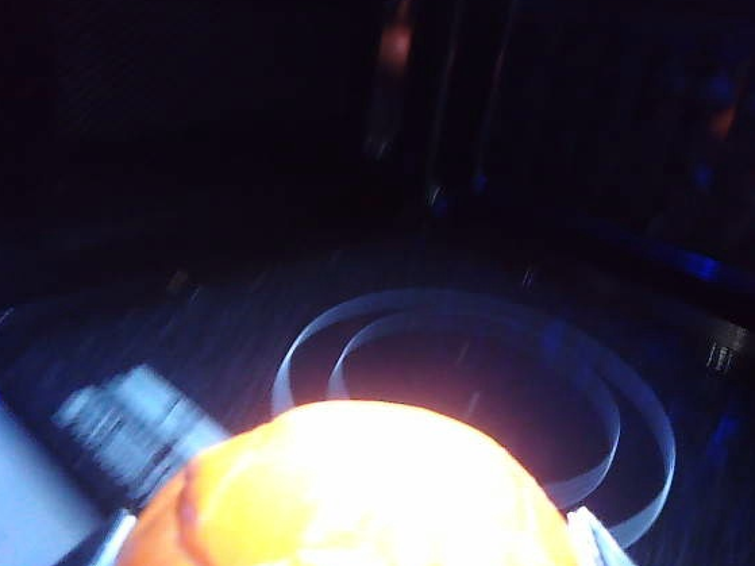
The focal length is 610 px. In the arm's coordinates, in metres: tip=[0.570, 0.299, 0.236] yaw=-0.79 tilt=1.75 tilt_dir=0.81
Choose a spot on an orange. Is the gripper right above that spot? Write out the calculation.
Orange: at (363, 512)
Spot straight below the gripper: (354, 519)
Error right in the image ≈ 0.001 m
Error up in the image ≈ -0.018 m
Image right, in the arm's axes = (cos(yaw), sin(yaw)) = (cos(-0.79), sin(-0.79)) = (0.704, -0.710)
Image up, in the arm's axes = (-sin(yaw), cos(yaw)) = (0.710, 0.704)
Move = error right × image right + error up × image up = 0.001 × (0.704, -0.710) + (-0.018) × (0.710, 0.704) = (-0.012, -0.013) m
Target = tip + move = (0.570, 0.299) + (-0.012, -0.013) = (0.558, 0.286) m
Length of the move = √((-0.012)² + (-0.013)²) = 0.018 m
Lined up (within 0.02 m)? 0.018 < 0.02, so yes
